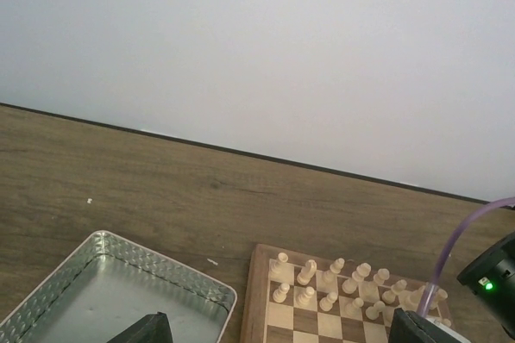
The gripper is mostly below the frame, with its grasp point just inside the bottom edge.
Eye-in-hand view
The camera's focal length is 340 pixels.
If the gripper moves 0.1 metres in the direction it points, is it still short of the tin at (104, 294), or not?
Yes
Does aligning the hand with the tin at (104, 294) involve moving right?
No
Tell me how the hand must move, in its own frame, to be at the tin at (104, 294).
0.193 metres left; 0.168 metres down; 0.224 metres forward
